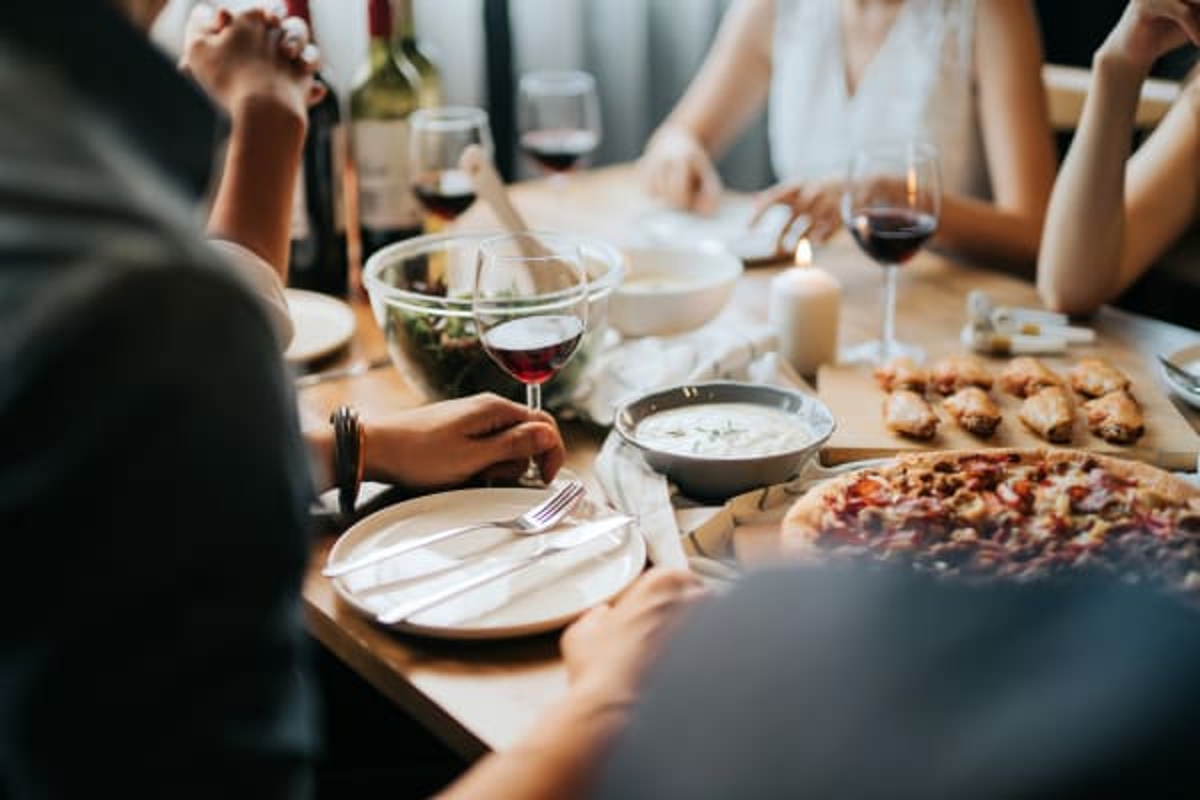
In this photo, of the white plate near <451, 557> and the surface at <91, 217>, the more distant one is the white plate near <451, 557>.
The scene depth at the wine glass near <531, 309> is 1.53 meters.
The z-distance from the camera to the pizza is 1.37 meters.
